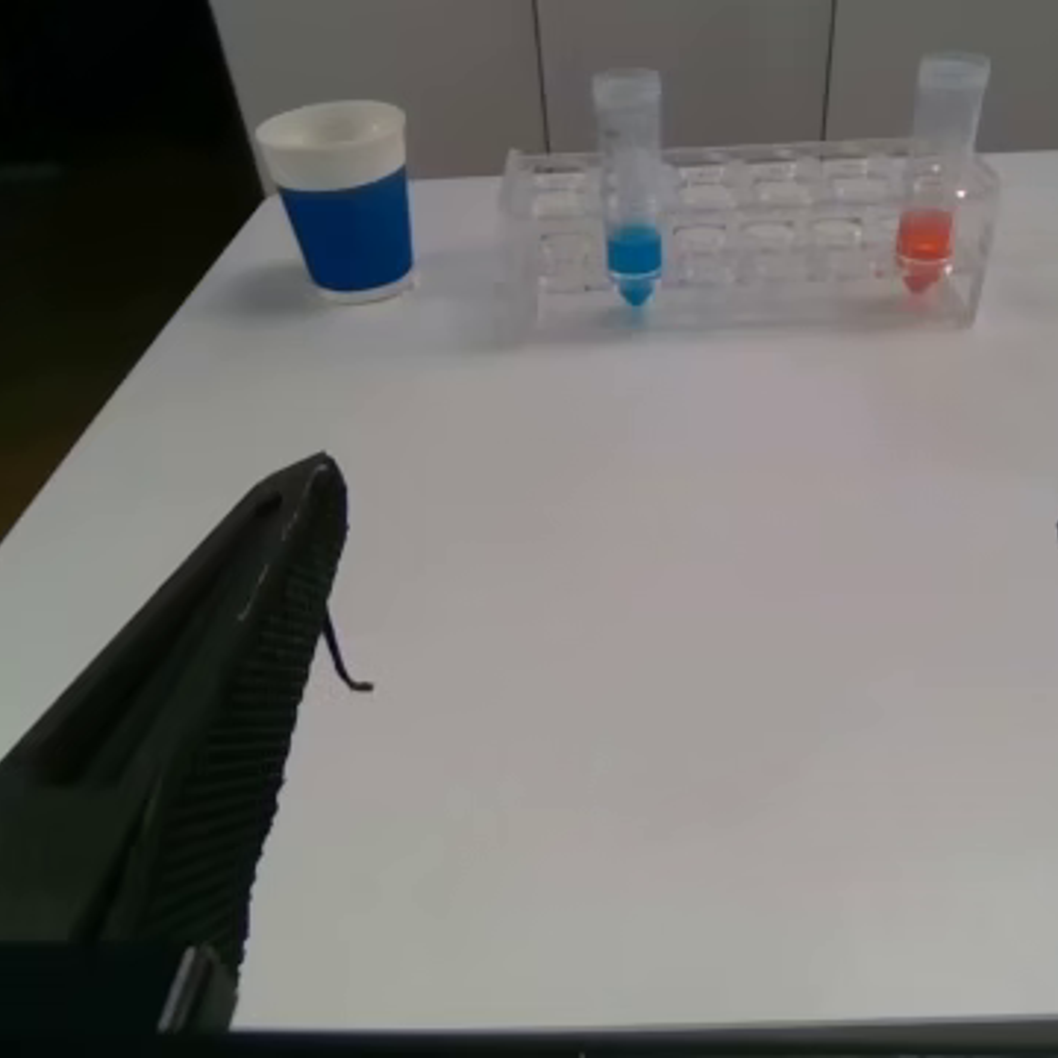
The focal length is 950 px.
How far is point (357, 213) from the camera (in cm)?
50.1
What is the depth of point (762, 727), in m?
0.304
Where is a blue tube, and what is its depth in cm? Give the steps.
Position in the image: (633, 201)
Endpoints: (625, 71), (637, 305)
Apparent size = √((637 - 625)² + (305 - 71)²) = 234 px
Real size ≈ 11.0 cm
Distance = focal length · real size / apparent size = 950 · 11.0 / 234 = 44.7 cm
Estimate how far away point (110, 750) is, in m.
0.075
